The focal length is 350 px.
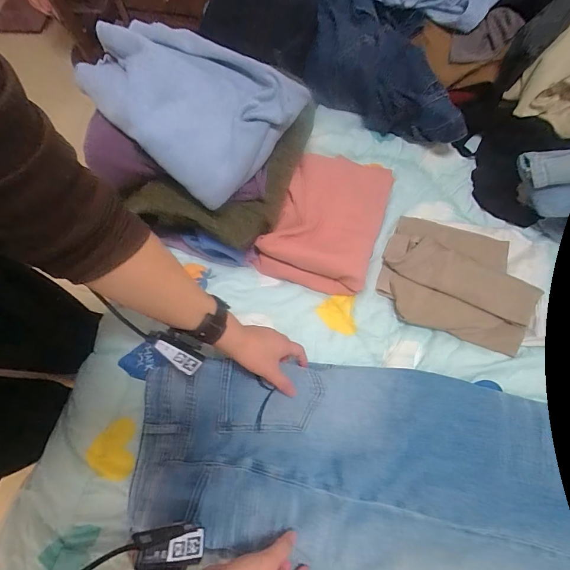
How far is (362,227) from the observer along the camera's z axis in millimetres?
637

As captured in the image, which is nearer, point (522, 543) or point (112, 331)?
point (522, 543)

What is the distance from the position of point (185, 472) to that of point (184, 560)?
6.70 inches

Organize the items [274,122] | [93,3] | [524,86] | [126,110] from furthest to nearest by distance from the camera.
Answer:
[93,3]
[524,86]
[274,122]
[126,110]

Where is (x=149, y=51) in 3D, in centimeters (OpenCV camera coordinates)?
(-18.4, -31.9, 47.9)

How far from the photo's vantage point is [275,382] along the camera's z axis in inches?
19.69

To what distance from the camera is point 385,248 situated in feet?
2.097

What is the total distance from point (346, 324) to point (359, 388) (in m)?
0.115

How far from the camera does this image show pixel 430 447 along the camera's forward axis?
0.504 meters

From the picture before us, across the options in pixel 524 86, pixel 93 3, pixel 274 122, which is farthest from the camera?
pixel 93 3

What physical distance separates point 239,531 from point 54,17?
6.161 ft

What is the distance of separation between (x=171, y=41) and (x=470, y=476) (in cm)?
75.0

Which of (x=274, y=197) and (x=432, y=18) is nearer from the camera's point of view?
(x=274, y=197)

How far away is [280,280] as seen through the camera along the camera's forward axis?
2.153 feet

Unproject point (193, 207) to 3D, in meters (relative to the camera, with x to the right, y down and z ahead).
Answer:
(-0.136, -0.116, 0.524)

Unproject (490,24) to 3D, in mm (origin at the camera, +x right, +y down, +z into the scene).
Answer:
(371, -470, 635)

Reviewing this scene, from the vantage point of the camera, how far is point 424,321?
0.592m

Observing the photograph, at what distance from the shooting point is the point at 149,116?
1.525 ft

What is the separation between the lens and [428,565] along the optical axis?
47.1cm

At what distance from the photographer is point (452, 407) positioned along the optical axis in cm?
51.6

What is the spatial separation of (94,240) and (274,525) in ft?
1.426

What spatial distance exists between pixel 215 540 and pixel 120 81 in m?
0.629

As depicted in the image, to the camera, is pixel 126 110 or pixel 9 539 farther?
pixel 9 539
